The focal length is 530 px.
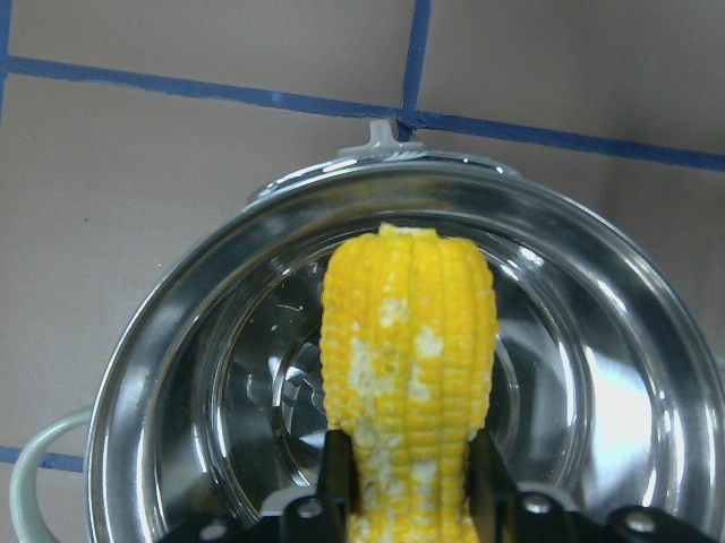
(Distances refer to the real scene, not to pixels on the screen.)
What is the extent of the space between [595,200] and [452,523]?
22.9 cm

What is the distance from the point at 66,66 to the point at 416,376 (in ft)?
0.949

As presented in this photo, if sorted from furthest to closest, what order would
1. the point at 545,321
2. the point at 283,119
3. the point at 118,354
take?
the point at 283,119, the point at 545,321, the point at 118,354

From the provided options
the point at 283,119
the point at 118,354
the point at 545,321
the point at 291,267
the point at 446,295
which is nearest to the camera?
the point at 446,295

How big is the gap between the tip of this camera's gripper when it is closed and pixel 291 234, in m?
0.094

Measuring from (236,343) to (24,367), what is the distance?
16.6 centimetres

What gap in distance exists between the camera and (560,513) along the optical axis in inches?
4.61

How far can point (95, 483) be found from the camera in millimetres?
191

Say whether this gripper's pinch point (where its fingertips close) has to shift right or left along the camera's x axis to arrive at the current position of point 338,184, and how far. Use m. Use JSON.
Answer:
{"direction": "left", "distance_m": 0.022}

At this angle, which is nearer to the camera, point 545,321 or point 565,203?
point 565,203

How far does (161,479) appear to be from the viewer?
210 mm

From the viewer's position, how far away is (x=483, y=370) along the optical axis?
162mm

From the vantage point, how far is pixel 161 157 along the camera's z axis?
314 millimetres

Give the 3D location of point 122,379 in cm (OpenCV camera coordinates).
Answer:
(-8.8, 3.8, 18.9)

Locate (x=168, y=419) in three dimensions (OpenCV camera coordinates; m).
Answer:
(-0.080, 0.059, 0.214)

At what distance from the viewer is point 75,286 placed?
1.049ft

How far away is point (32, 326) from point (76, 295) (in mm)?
34

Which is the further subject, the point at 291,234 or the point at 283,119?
the point at 283,119

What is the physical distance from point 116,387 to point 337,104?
0.663 ft

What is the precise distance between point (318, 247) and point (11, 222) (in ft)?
0.707

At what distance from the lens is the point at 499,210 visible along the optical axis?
20.0 centimetres

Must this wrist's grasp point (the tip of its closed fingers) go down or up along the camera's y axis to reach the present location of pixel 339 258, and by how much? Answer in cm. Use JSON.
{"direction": "up", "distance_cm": 6.2}

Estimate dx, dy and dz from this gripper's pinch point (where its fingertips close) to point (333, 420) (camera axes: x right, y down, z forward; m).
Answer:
(-0.023, -0.010, 0.008)

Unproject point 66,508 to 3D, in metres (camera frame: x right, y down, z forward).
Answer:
(-0.189, 0.148, 0.330)

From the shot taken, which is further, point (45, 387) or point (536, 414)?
point (45, 387)

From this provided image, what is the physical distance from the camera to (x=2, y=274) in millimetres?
319

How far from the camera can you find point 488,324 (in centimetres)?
16.5
